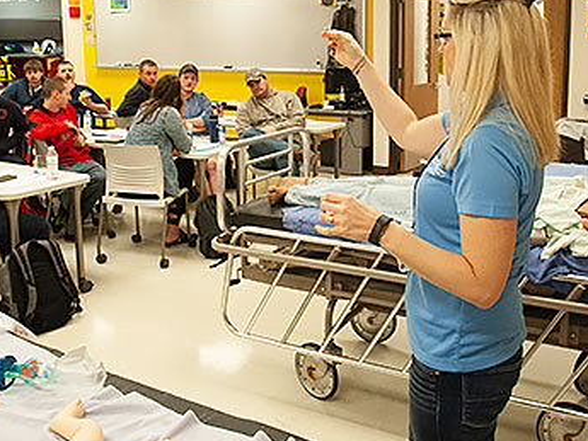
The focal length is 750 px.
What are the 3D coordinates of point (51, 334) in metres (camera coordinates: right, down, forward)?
(-1.32, 0.62, 4.25)

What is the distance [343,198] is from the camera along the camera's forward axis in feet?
5.17

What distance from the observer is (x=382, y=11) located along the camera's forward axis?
317 inches

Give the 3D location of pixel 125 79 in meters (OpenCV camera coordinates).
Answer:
(-2.54, -2.15, 11.50)

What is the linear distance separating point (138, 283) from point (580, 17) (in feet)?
15.5

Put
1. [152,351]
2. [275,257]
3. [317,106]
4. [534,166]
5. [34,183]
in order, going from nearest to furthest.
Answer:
[534,166] < [275,257] < [152,351] < [34,183] < [317,106]

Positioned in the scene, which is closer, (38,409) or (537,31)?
(537,31)

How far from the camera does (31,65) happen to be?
708 cm

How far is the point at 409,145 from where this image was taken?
7.03 ft

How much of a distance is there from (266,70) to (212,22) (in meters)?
1.08

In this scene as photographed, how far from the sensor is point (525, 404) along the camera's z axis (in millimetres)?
2545

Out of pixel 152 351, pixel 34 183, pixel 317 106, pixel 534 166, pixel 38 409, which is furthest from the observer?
pixel 317 106

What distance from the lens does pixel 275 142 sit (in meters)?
6.73

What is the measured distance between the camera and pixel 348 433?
3104 mm

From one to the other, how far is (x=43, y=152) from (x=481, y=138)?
4.80m

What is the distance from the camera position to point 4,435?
5.68 feet

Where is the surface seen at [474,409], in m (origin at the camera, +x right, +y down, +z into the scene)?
(0.40, 0.41, 1.65)

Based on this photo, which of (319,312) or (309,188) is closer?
(309,188)

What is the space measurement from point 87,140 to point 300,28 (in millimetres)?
3896

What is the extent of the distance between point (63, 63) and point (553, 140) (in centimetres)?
592

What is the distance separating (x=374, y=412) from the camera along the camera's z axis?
10.7 ft

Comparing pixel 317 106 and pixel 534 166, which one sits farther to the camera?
pixel 317 106

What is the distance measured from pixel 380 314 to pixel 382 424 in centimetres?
94
